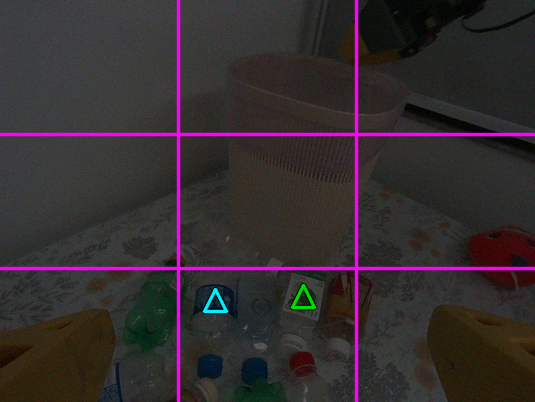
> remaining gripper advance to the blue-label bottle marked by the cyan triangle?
The fingertips would draw level with the blue-label bottle marked by the cyan triangle after a forward move of 27.2 cm.
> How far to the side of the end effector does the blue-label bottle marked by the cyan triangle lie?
Relative to the jaws, the side-to-side position of the blue-label bottle marked by the cyan triangle is 6.9 cm left.
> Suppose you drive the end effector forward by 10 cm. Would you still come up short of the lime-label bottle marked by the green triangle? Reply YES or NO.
YES
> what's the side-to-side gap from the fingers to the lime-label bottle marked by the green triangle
The left/right gap between the gripper fingers and the lime-label bottle marked by the green triangle measures 5.2 cm right.
